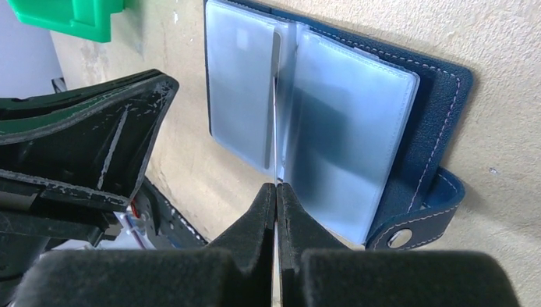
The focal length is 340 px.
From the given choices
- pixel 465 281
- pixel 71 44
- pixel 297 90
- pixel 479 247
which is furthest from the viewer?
pixel 71 44

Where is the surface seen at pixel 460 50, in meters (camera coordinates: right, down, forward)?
(0.067, -0.036, 0.116)

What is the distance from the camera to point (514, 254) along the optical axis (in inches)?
5.01

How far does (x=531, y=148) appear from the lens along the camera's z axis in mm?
110

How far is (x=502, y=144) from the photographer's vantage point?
11.7 cm

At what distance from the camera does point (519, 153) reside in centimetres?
11.3

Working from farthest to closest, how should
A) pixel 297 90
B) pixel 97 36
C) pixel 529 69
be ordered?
pixel 97 36 → pixel 297 90 → pixel 529 69

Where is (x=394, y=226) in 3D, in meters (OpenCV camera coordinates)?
(0.044, 0.026, 0.117)

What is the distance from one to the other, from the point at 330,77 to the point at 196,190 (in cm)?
22.5

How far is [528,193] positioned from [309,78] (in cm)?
9.7

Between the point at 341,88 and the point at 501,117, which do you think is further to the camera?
the point at 341,88

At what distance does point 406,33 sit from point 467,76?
29 millimetres

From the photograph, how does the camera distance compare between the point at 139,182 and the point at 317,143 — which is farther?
the point at 139,182

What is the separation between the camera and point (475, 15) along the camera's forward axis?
109 mm

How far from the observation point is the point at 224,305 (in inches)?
1.43

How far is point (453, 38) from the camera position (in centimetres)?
11.7

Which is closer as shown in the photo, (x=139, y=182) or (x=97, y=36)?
(x=139, y=182)

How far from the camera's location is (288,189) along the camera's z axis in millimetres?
133

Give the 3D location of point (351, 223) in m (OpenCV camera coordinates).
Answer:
(0.041, 0.035, 0.170)

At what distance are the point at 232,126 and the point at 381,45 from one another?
0.112 meters

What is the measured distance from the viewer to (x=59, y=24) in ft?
0.910

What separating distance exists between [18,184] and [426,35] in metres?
0.188

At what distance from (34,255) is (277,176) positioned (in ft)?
0.459
